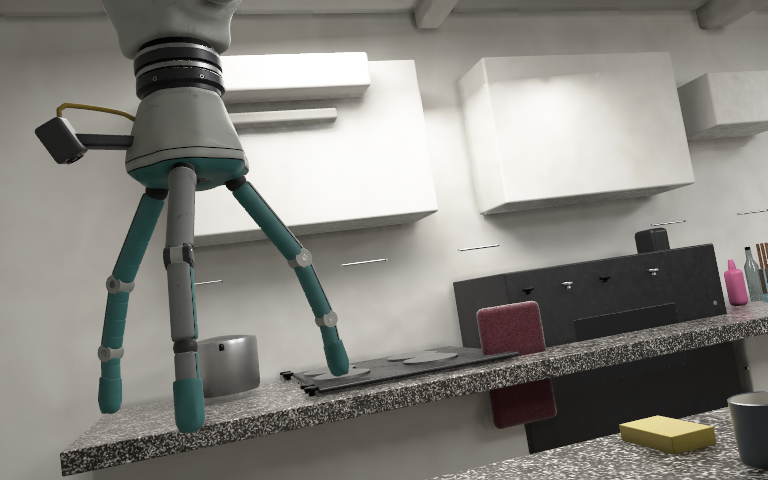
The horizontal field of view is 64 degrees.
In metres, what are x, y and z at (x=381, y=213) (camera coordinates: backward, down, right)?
(-3.213, -0.138, -0.013)

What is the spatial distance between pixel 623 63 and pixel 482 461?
248.6 centimetres

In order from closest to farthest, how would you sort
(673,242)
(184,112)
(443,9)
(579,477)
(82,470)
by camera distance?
1. (184,112)
2. (579,477)
3. (82,470)
4. (443,9)
5. (673,242)

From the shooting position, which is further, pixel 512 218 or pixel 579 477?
pixel 512 218

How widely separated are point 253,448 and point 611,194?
2.496 m

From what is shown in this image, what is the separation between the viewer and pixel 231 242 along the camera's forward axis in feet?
10.899

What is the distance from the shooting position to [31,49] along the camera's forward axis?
3.201 metres

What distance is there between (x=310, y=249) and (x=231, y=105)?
88.7 centimetres

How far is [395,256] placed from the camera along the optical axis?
358.6 cm

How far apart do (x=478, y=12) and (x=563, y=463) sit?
3.424m

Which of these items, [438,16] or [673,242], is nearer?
[438,16]

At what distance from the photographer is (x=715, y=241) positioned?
4219mm

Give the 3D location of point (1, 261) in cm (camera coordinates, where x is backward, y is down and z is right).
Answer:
(-303.5, 10.5, -187.6)

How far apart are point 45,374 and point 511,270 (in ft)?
8.491

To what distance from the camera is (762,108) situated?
13.156 ft

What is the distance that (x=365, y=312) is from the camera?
3.494 metres

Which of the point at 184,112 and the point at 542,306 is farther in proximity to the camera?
the point at 542,306

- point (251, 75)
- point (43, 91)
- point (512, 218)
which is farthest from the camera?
point (512, 218)

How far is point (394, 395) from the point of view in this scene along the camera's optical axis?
7.931 feet

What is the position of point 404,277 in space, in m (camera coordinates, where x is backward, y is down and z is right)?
(-3.584, 0.217, 0.119)

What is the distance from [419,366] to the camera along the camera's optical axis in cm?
277.0

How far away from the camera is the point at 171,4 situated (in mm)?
406

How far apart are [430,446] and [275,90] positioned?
1.830 m
